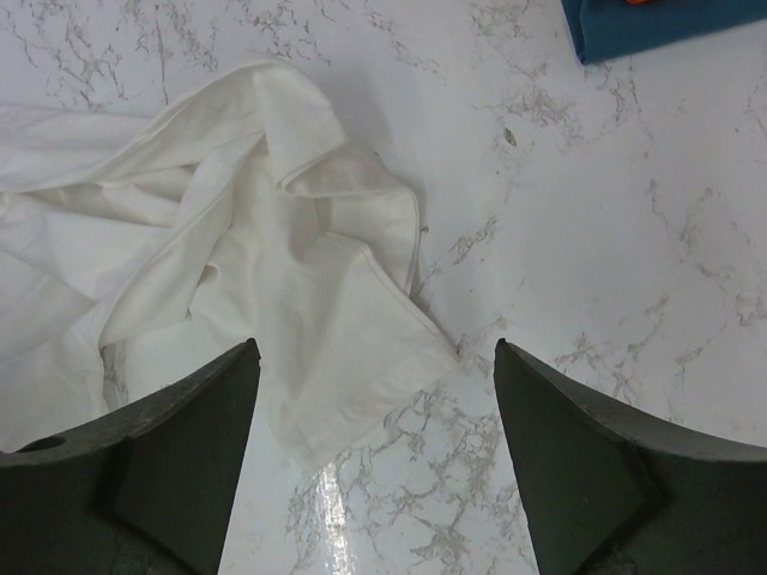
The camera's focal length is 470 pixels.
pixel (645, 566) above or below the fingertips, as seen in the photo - Below
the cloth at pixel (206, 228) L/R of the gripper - Left
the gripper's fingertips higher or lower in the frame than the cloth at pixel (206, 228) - Lower
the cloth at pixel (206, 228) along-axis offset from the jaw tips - 5.7 inches
